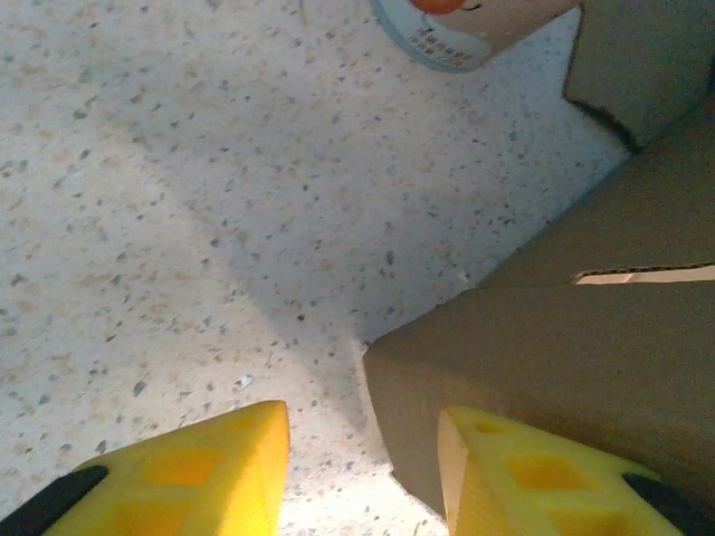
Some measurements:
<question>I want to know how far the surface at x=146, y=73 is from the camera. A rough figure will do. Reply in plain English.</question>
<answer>About 0.13 m.</answer>
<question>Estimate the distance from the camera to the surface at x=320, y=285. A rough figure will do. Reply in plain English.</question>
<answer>0.15 m, roughly.</answer>
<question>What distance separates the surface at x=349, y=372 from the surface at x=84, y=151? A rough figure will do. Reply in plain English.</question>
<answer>The distance is about 0.11 m.</answer>
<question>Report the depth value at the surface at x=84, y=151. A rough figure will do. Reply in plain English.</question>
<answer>0.13 m, roughly.</answer>
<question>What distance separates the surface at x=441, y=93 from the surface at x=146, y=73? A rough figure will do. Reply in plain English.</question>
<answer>About 0.11 m, straight-line.</answer>
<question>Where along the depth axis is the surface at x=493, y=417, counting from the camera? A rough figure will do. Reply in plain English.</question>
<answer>0.08 m, roughly.</answer>
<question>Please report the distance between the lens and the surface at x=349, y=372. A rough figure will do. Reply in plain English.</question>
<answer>Maybe 0.16 m.</answer>
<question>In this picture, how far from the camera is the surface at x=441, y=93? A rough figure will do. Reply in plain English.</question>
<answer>About 0.18 m from the camera.</answer>
